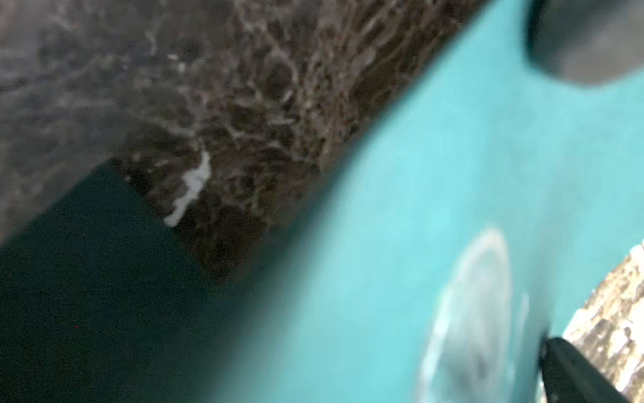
**Question:** Please tell me the depth of the surface at 322,64 as seen from the camera.
**Answer:** That's 0.082 m.

**Question:** Distance of the surface at 629,290 from the lens?
**Answer:** The depth is 0.124 m.

**Question:** what is distance between the surface at 431,54 and the surface at 454,6
**Answer:** Around 0.011 m, point to point.

**Question:** How far away does the surface at 431,54 sit from the point where this was shot?
**Answer:** It's roughly 0.083 m from the lens.

